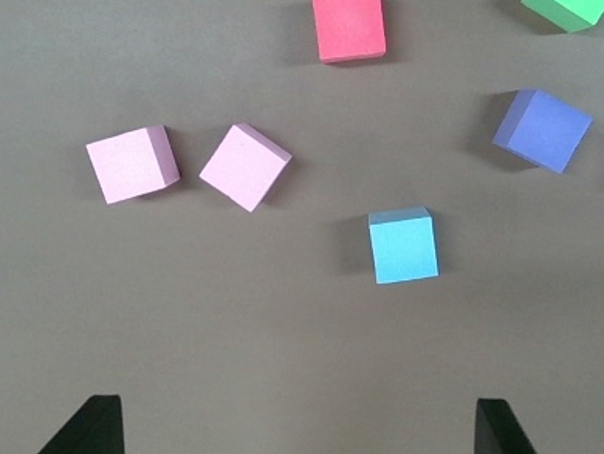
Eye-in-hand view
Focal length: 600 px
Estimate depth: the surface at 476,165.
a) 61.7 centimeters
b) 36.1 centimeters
a)
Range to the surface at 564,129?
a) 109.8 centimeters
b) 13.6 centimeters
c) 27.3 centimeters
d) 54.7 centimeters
d)
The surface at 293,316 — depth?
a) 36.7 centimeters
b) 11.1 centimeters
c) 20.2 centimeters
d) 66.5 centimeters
d)
